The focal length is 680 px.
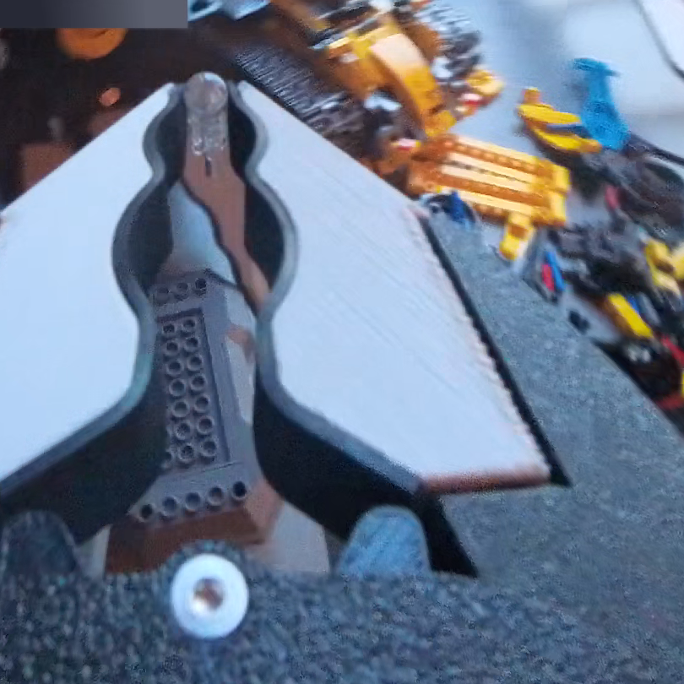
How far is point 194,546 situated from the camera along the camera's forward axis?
10.37 inches

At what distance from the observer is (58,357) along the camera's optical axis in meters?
0.074

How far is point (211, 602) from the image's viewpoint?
6.1cm

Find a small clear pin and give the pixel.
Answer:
(205, 114)

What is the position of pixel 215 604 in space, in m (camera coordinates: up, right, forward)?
(-0.020, -0.011, 0.061)

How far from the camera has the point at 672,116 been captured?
0.483m

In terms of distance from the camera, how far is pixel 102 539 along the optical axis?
26.0 cm

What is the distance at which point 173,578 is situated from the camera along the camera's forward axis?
59mm

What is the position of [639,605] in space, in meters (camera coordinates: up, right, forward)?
(-0.019, 0.023, 0.068)

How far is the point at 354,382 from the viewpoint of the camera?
0.078 meters

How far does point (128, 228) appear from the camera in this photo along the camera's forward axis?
0.090m
